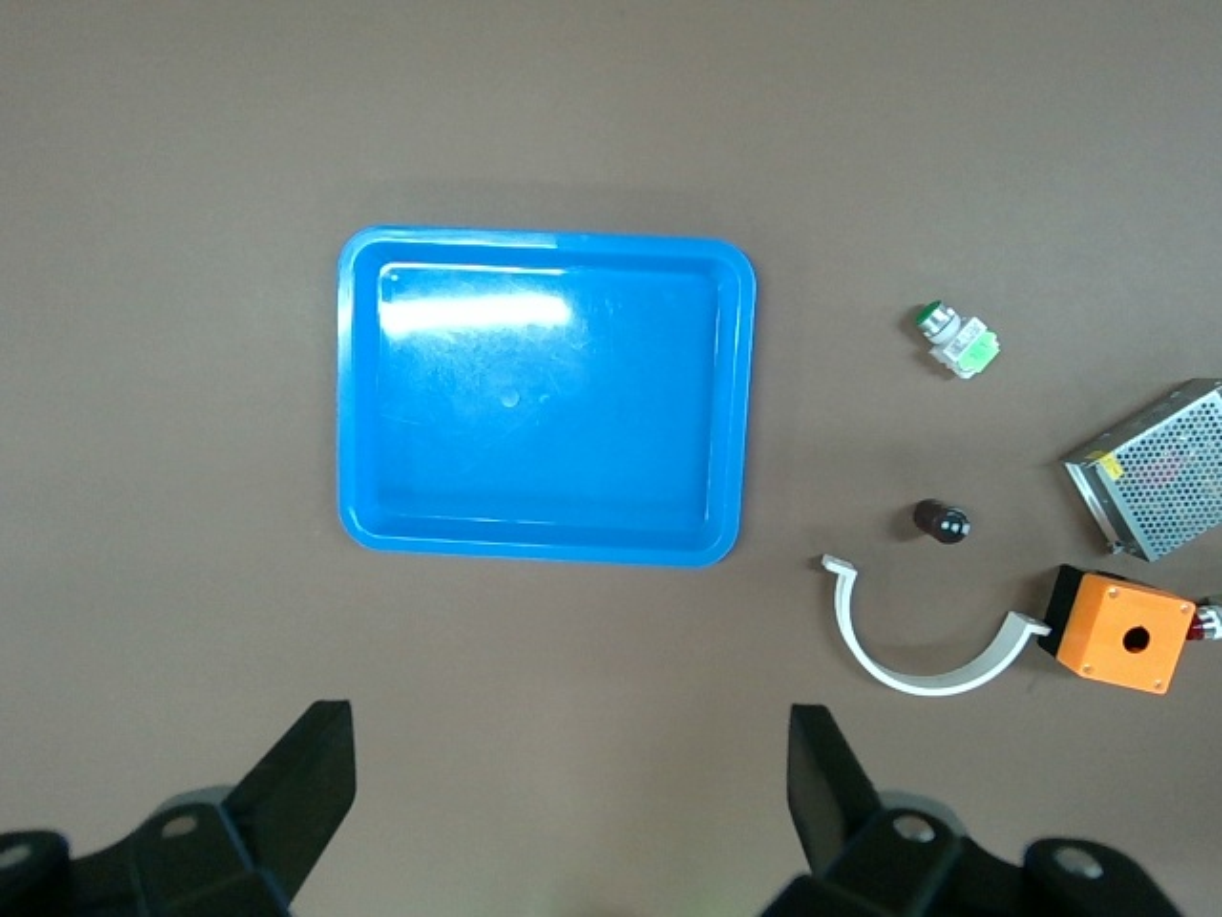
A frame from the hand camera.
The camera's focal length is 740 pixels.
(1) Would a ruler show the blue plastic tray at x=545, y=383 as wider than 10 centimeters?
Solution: Yes.
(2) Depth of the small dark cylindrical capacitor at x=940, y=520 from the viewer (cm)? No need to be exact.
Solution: 60 centimeters.
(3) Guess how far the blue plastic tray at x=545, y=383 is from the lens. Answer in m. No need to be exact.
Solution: 0.63 meters.
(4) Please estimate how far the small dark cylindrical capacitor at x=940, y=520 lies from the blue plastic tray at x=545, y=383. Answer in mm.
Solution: 343 millimeters.
